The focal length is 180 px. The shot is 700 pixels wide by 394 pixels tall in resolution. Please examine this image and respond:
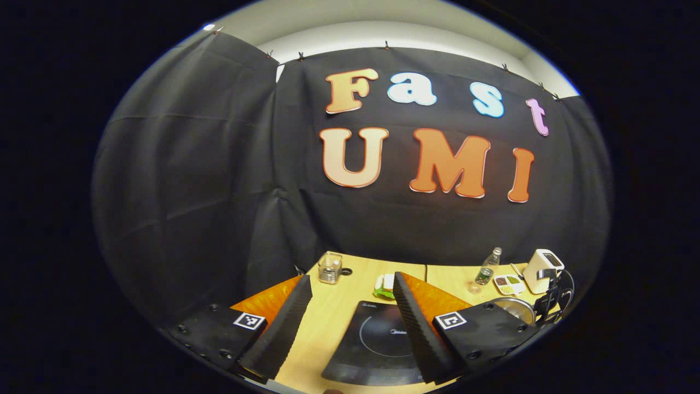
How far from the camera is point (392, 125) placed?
2.247 ft

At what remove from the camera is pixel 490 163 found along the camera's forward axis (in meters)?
0.576

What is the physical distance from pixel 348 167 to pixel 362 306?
63.3cm

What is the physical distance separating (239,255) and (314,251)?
0.468 meters

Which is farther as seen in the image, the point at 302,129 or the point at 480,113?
the point at 302,129

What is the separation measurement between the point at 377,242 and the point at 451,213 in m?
0.371

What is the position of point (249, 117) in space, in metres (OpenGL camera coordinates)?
(-0.497, 0.457, -0.664)

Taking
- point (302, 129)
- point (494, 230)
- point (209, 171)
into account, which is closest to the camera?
point (209, 171)

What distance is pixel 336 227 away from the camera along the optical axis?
846 mm

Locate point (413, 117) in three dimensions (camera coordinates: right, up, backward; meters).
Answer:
(0.272, 0.406, -0.651)

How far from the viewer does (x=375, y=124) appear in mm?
708

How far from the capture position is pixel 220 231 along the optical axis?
0.569 metres

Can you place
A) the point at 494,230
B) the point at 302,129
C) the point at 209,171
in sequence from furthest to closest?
the point at 302,129 → the point at 494,230 → the point at 209,171

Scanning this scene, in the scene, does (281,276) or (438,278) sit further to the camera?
(281,276)

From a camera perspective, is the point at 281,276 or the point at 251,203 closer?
the point at 251,203

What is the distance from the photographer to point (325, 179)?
2.759 ft

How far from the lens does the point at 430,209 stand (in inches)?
27.39

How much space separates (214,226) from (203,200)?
13.0 cm

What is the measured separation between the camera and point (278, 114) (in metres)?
0.836

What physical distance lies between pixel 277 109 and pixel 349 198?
0.729 m

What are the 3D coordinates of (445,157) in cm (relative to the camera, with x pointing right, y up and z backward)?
(39.6, 19.9, -63.1)

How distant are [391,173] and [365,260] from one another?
464 millimetres

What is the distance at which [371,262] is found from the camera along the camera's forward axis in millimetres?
751
